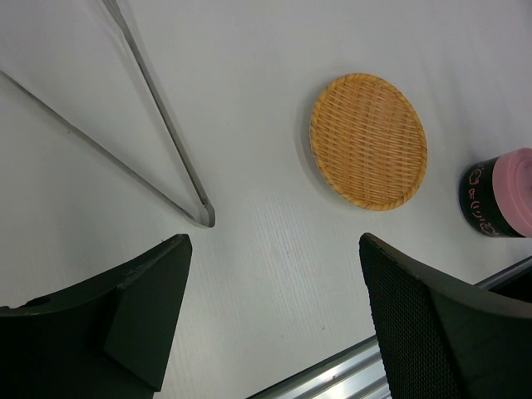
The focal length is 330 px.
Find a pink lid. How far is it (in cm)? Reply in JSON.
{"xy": [512, 169], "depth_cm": 42.4}
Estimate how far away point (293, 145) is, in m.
0.388
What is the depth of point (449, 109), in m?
0.497
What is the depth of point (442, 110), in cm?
49.2
